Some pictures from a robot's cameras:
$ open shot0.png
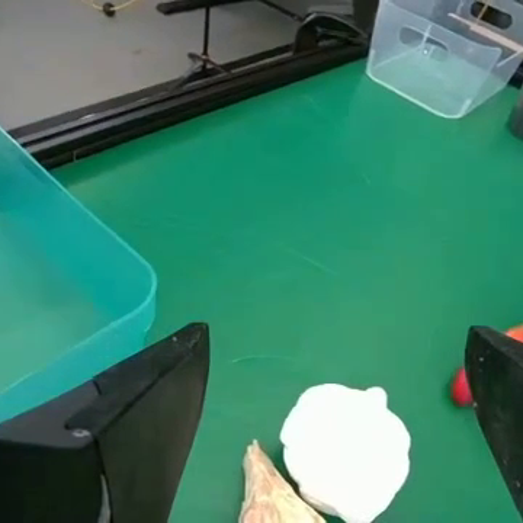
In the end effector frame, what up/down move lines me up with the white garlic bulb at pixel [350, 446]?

down 82 mm

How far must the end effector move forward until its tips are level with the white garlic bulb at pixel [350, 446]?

62 mm

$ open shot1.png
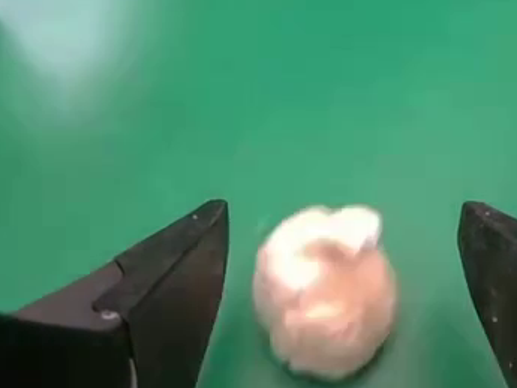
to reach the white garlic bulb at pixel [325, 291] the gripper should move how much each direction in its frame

left 2 mm; down 9 mm; back 11 mm

